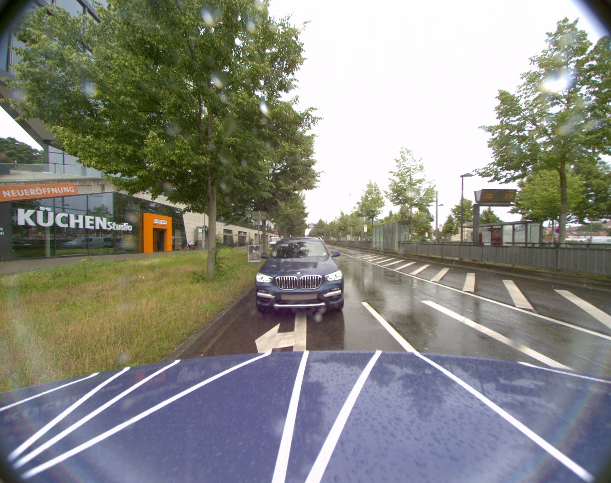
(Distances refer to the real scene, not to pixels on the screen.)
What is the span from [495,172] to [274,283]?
34.7 feet

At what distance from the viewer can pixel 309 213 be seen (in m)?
36.4

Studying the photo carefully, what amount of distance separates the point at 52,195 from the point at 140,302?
1619 cm

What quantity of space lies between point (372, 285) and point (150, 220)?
917 inches

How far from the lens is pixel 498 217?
35730mm

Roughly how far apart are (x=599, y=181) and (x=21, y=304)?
144 ft

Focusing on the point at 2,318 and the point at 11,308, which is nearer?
the point at 2,318

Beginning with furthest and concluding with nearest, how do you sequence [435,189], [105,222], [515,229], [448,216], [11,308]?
[448,216] > [515,229] > [105,222] > [435,189] > [11,308]

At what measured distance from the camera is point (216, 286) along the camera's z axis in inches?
261

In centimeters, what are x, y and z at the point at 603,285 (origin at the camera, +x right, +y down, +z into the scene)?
(802, 111, 580)

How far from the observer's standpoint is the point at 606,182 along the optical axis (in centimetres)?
2290

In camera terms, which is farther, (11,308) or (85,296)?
(85,296)

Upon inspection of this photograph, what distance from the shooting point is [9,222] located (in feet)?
39.3

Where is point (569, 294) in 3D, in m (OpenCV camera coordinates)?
(7.32, 1.41, 5.97)

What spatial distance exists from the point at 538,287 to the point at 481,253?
3.37 m

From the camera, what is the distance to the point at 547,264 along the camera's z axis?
723 cm

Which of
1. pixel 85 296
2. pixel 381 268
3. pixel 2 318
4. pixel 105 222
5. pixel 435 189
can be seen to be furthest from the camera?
pixel 105 222

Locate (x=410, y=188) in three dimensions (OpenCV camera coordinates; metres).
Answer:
(7.74, -4.11, 16.00)

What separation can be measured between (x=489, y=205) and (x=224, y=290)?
1217 centimetres

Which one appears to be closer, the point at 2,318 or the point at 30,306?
the point at 2,318

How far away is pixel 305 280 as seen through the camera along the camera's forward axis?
3.99 m

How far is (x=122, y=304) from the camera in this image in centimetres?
475

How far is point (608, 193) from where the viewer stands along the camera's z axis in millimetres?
21204
